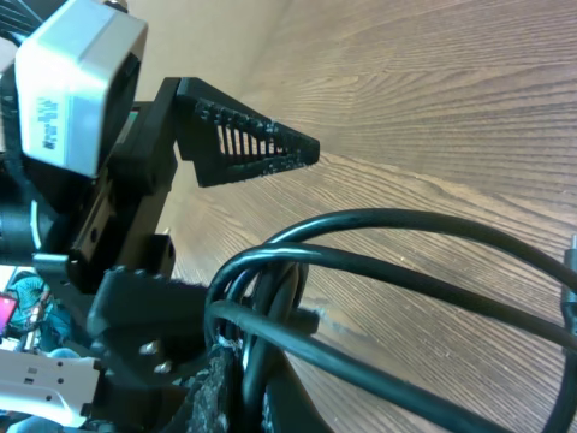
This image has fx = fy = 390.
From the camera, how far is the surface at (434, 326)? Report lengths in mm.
approximately 328 mm
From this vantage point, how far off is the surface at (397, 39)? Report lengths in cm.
approximately 54.6 cm
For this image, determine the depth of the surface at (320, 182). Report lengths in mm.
approximately 543 mm
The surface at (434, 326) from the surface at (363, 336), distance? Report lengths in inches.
approximately 2.9 in
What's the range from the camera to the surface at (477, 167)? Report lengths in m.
approximately 0.360 m
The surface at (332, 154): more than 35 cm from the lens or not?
yep
